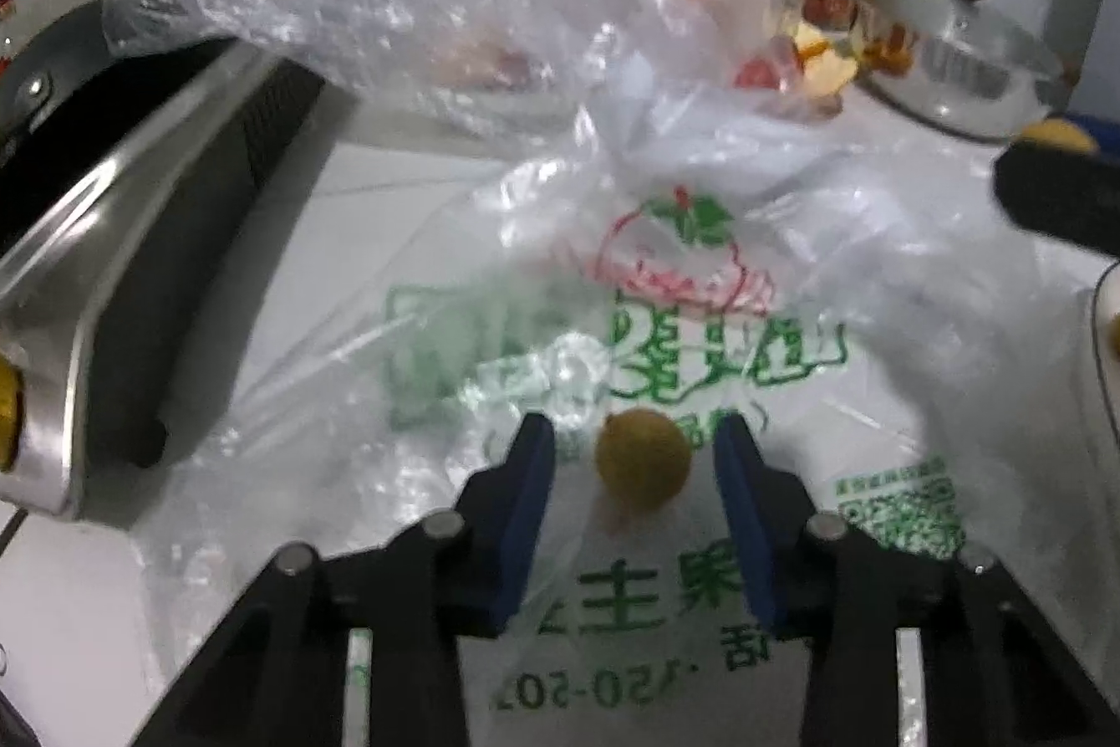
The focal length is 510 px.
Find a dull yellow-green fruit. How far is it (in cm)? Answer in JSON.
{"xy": [641, 447], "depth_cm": 12.4}
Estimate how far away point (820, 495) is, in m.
0.133
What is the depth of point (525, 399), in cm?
15.3
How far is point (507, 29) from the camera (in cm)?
19.1
